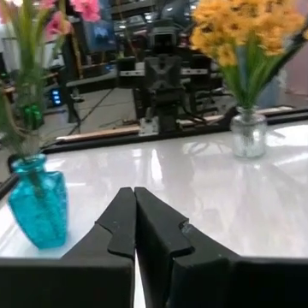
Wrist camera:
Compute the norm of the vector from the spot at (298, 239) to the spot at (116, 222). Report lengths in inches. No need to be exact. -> 13 in
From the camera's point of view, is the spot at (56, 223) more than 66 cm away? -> No
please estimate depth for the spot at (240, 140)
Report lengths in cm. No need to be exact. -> 57 cm
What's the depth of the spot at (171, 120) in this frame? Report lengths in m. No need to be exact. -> 0.74 m
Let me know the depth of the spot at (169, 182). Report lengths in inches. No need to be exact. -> 20 in
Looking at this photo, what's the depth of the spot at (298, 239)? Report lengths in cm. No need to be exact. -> 35 cm
